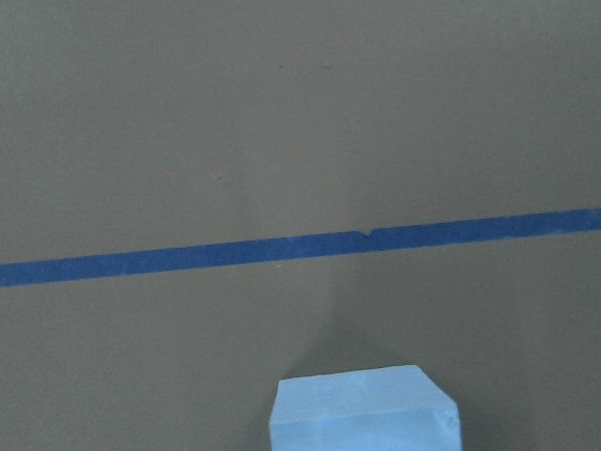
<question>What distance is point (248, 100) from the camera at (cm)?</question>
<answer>Roughly 21.9 cm.</answer>
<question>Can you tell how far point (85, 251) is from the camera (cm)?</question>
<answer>It's roughly 21.6 cm from the lens.</answer>
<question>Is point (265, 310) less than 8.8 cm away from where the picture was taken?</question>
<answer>No.</answer>
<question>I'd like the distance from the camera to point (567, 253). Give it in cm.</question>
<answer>Maybe 21.4 cm.</answer>
